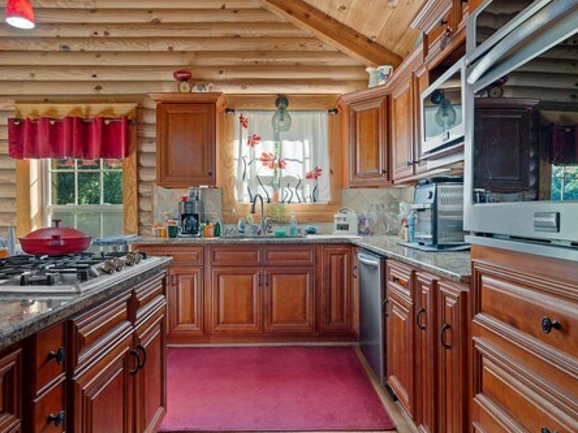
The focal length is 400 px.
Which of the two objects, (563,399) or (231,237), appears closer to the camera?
(563,399)

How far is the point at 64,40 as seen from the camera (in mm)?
4130

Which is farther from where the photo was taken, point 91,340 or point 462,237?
point 462,237

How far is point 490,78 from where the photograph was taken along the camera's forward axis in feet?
3.62

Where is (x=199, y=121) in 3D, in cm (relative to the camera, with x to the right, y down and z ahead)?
(-84, -89, 379)

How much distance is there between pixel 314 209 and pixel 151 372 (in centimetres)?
264

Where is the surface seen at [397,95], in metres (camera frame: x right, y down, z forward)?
(0.88, -0.98, 3.27)

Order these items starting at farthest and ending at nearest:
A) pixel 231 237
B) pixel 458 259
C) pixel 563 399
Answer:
pixel 231 237 > pixel 458 259 > pixel 563 399

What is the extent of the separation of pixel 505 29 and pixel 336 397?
2249 millimetres

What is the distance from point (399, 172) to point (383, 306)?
48.0 inches

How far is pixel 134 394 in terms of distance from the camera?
1567mm

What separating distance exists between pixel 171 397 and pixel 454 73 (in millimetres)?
2471

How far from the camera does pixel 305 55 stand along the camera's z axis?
4.19m

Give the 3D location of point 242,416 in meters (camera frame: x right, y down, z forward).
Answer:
(-0.27, 1.15, 2.32)

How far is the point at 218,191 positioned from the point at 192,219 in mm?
462

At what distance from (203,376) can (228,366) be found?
245mm

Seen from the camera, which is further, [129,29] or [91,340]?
[129,29]

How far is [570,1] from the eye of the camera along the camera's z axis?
773mm

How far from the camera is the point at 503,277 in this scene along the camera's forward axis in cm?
114

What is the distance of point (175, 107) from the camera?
3790mm

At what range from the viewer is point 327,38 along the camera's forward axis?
408 cm

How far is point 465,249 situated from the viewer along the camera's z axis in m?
2.27

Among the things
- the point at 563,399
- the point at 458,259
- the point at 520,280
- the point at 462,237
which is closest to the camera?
the point at 563,399
